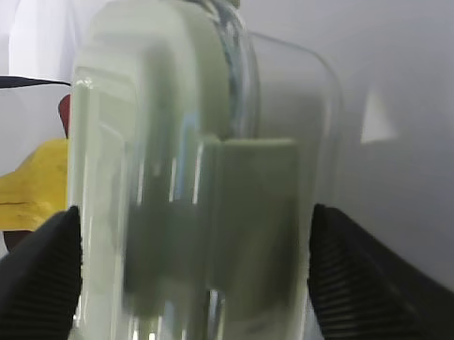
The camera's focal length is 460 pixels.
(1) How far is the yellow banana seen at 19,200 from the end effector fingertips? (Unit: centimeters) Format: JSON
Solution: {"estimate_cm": 19.3}
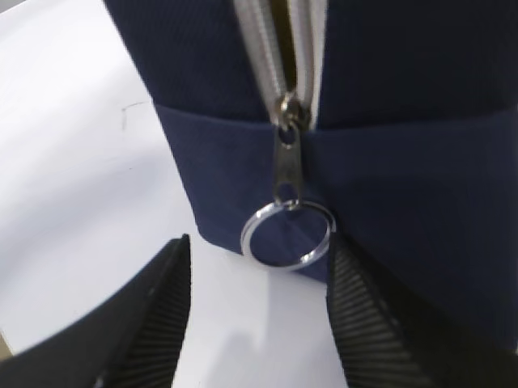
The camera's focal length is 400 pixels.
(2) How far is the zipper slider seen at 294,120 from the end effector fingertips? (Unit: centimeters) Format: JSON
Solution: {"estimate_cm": 4.5}
